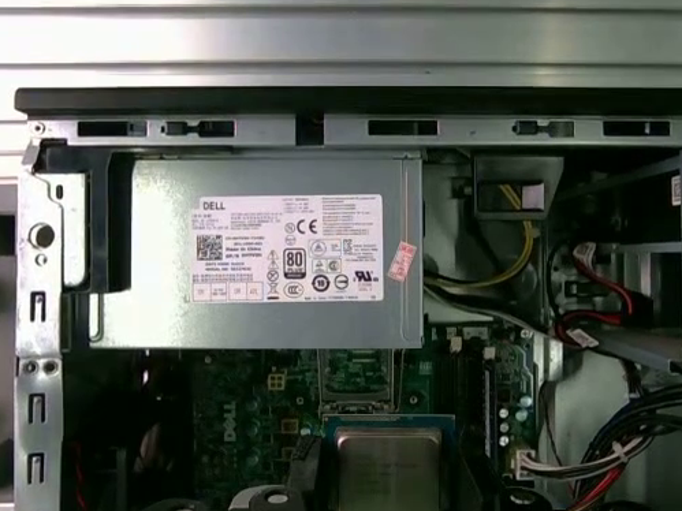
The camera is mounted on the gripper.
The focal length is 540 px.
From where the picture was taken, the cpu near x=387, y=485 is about 15.1 centimetres away.
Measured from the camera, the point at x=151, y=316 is 21.9 centimetres away.
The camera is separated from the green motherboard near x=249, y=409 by 35.7 centimetres.
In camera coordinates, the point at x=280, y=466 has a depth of 35.7 centimetres.
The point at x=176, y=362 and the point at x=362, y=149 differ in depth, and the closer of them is the point at x=362, y=149.
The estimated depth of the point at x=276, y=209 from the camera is 21.8 centimetres.
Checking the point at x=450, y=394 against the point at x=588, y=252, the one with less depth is the point at x=588, y=252.
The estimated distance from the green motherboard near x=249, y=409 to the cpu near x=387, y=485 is 22.1 centimetres.
